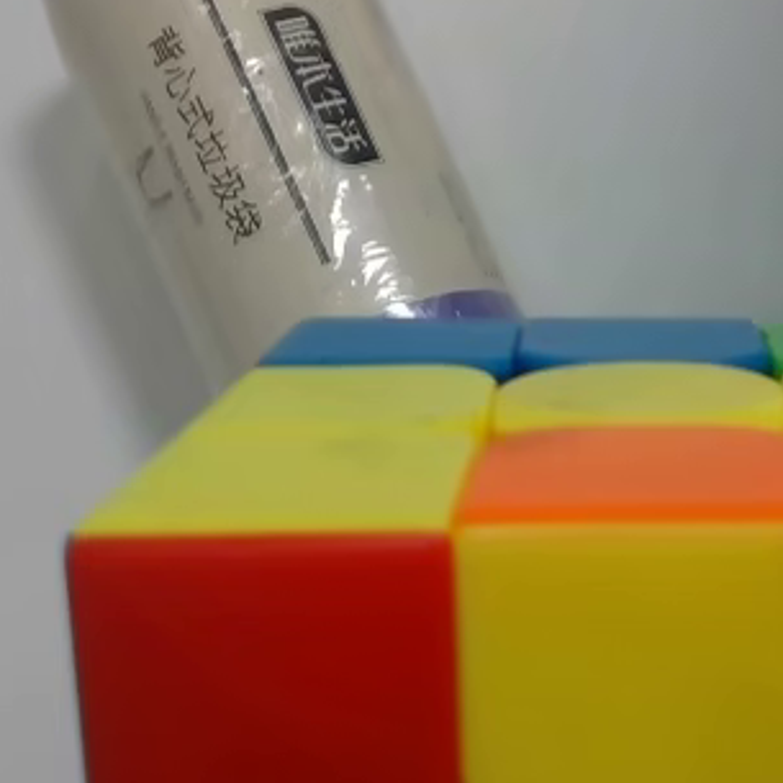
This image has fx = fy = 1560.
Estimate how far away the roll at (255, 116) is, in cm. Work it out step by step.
True span ≈ 5.6 cm
Endpoints: (122, 179), (399, 49)
Apparent span = √((399 - 122)² + (179 - 49)²) = 306 px
Depth = focal length × true span / apparent span = 1560 × 5.6 / 306 = 28.5 cm
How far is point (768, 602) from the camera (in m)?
0.072
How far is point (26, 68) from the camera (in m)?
0.354
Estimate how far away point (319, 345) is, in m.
0.113
